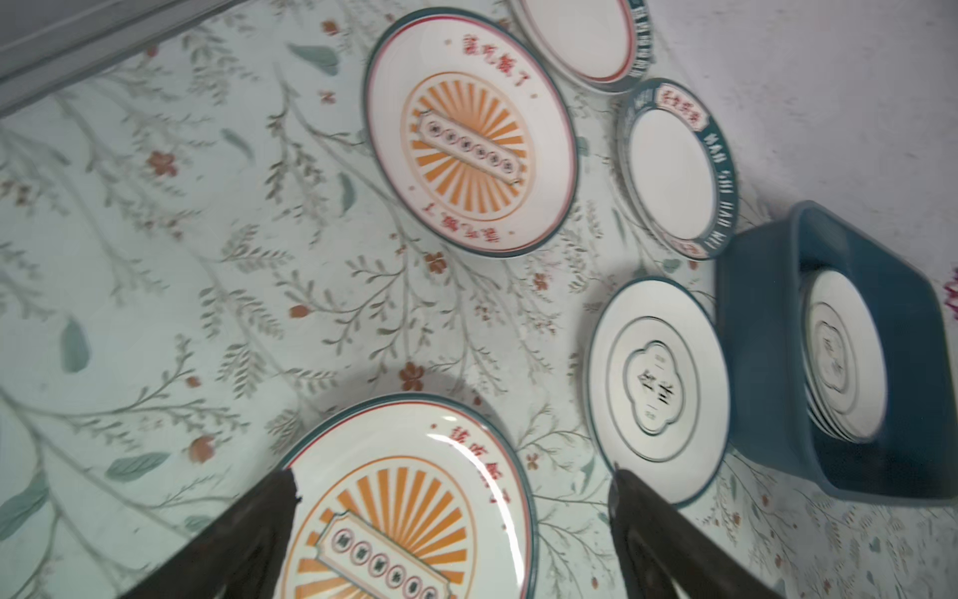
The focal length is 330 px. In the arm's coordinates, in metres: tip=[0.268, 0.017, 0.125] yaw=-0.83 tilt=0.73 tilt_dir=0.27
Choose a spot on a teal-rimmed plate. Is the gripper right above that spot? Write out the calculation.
Teal-rimmed plate: pixel (676, 165)
Spot straight below the gripper: (376, 422)
Gap right in the picture ≈ 0.315 m
Gap up in the picture ≈ 0.226 m
Picture right, in the arm's axes = (cos(yaw), sin(yaw)) = (cos(-0.83), sin(-0.83)) = (0.675, -0.738)
Picture up, in the arm's axes = (-sin(yaw), cos(yaw)) = (0.738, 0.675)
Move = gap right × picture right + gap up × picture up = 0.315 × (0.675, -0.738) + 0.226 × (0.738, 0.675) = (0.379, -0.080) m
New position = tip + move = (0.268, 0.017) + (0.379, -0.080) = (0.647, -0.063) m
Length of the move = √(0.379² + (-0.080)²) = 0.387 m
Lined up (within 0.02 m)? 0.387 ≥ 0.02, so no
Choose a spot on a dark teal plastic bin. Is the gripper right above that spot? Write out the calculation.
Dark teal plastic bin: pixel (763, 373)
Spot straight below the gripper: (376, 422)
Gap right in the picture ≈ 0.330 m
Gap up in the picture ≈ 0.022 m
Picture right, in the arm's axes = (cos(yaw), sin(yaw)) = (cos(-0.83), sin(-0.83)) = (0.675, -0.738)
Picture up, in the arm's axes = (-sin(yaw), cos(yaw)) = (0.738, 0.675)
Move = gap right × picture right + gap up × picture up = 0.330 × (0.675, -0.738) + 0.022 × (0.738, 0.675) = (0.239, -0.229) m
New position = tip + move = (0.268, 0.017) + (0.239, -0.229) = (0.507, -0.212) m
Length of the move = √(0.239² + (-0.229)²) = 0.331 m
Lined up (within 0.02 m)? 0.331 ≥ 0.02, so no
